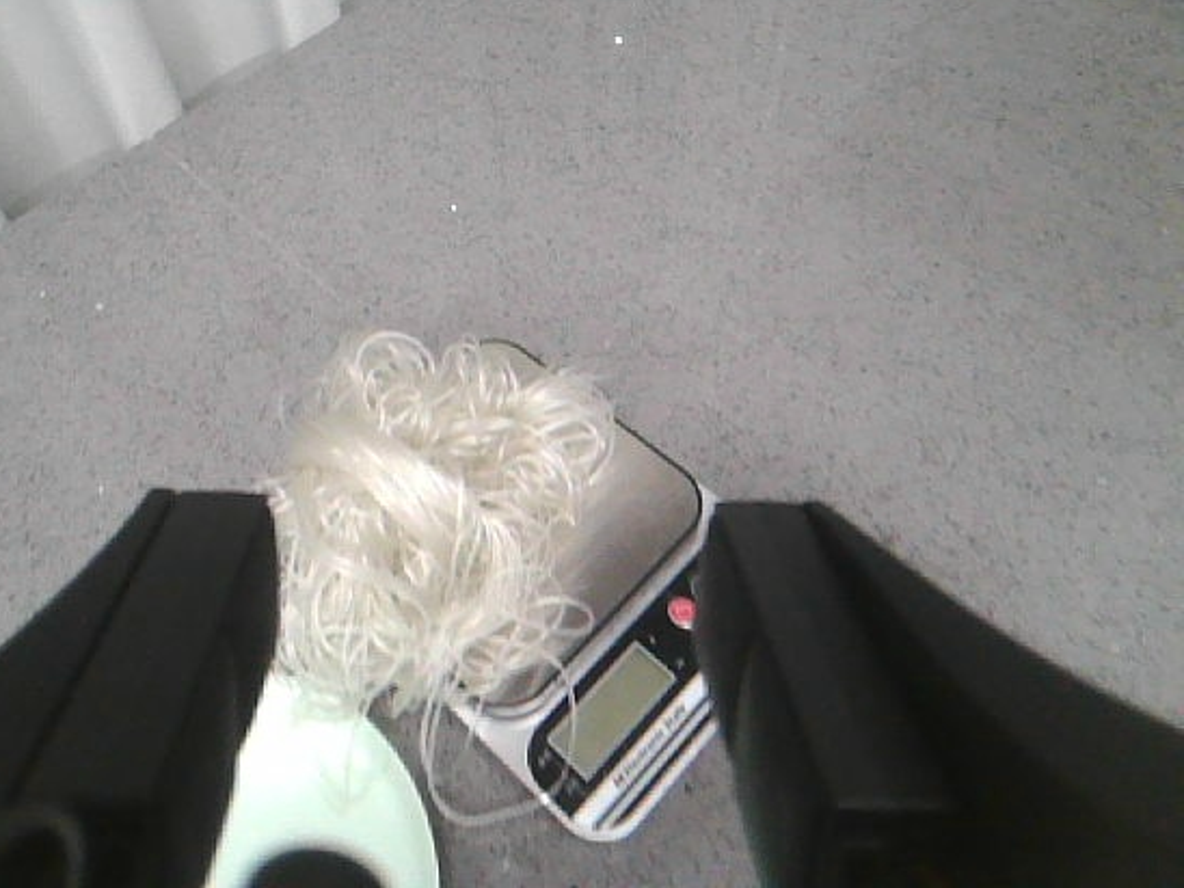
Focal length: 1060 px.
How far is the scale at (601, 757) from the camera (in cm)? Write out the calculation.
Real span ≈ 14.7 cm
Edge pixels: (540, 801), (712, 498)
Span in pixels = √((712 - 540)² + (801 - 498)²) = 348 px
Depth = focal length · real span / span in pixels = 1060 · 14.7 / 348 = 44.8 cm
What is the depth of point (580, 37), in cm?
71.2
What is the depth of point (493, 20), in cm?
73.0
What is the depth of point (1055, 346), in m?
0.538
